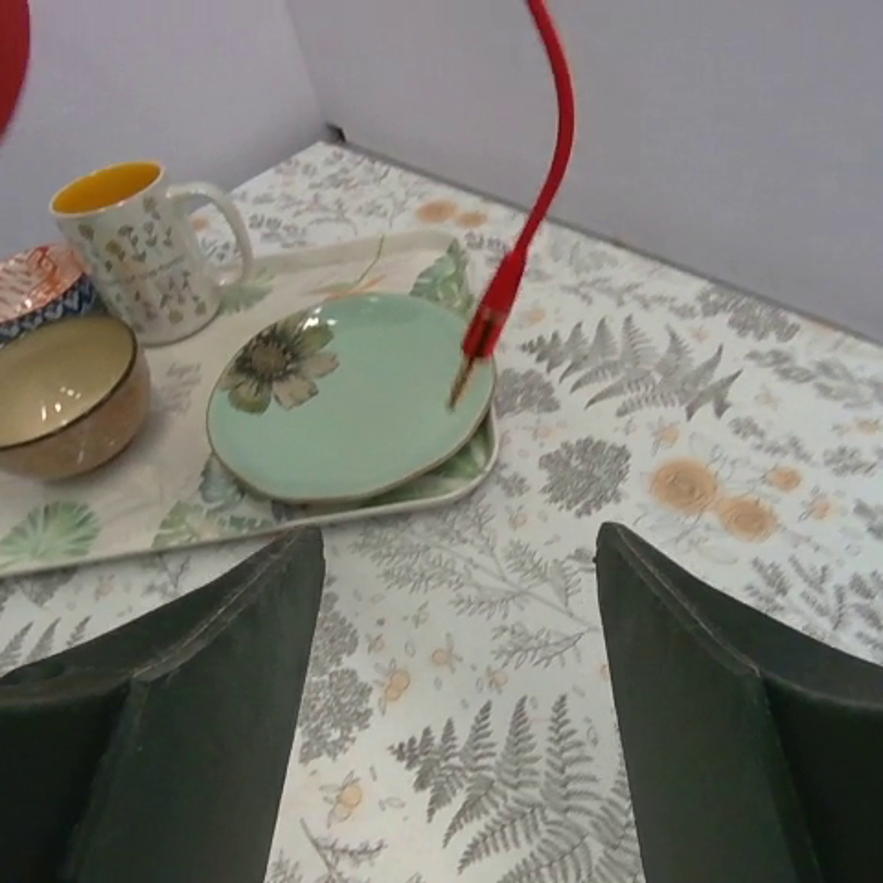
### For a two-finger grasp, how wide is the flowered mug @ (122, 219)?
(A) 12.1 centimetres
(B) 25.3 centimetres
A

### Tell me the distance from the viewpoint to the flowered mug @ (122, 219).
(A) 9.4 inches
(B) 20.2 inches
B

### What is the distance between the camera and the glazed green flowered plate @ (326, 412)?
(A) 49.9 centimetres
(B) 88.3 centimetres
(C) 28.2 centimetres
A

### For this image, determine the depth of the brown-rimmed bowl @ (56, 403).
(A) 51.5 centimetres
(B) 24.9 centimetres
A

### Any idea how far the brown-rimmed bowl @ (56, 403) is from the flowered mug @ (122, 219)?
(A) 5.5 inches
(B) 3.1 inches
A

